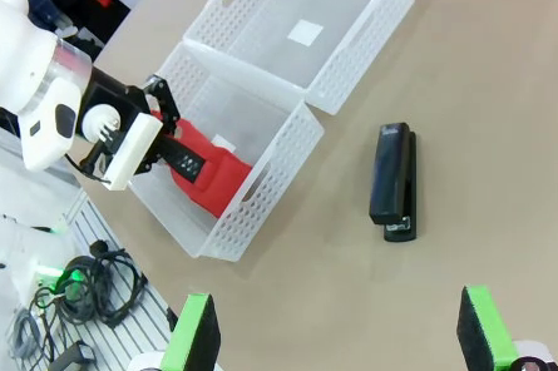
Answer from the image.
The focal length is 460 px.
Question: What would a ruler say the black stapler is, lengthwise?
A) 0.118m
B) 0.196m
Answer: A)

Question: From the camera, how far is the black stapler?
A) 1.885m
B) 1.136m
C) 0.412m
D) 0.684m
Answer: C)

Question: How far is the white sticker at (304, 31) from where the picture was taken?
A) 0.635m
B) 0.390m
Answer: A)

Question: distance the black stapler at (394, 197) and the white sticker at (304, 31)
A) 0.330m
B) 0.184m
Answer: A)

